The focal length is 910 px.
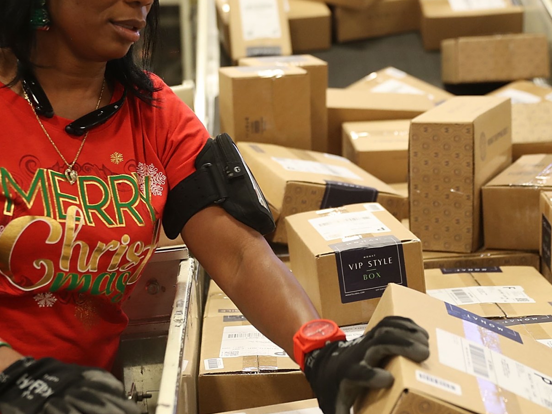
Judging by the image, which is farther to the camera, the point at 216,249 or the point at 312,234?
the point at 312,234

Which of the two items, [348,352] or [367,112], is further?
[367,112]

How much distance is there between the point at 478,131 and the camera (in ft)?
8.59

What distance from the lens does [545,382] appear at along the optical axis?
1.48m

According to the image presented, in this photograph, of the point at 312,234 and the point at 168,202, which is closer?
the point at 168,202

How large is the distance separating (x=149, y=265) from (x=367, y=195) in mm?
933

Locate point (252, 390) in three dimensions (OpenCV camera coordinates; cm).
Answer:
(-5, 38, 191)

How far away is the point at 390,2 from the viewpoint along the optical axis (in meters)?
4.49

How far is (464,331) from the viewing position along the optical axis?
151 cm

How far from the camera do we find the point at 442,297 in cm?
235

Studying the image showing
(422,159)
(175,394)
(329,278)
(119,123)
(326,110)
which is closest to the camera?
(175,394)

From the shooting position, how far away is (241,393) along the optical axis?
75.2 inches

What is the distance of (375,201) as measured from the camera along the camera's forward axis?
2.82m

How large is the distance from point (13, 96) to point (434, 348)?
2.61 feet

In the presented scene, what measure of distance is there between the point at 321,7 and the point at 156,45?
260 centimetres

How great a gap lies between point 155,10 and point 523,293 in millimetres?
1202

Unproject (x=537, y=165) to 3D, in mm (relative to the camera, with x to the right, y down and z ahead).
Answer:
(828, -131, 2911)

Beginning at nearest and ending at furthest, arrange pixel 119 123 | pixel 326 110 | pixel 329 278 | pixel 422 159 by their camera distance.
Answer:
pixel 119 123, pixel 329 278, pixel 422 159, pixel 326 110

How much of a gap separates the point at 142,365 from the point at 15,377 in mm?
831

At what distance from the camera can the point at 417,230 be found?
8.86 feet

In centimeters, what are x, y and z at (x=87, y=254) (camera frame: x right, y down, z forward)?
(-31, 8, 151)

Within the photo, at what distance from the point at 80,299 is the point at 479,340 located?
68 cm

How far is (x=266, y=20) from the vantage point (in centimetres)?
406
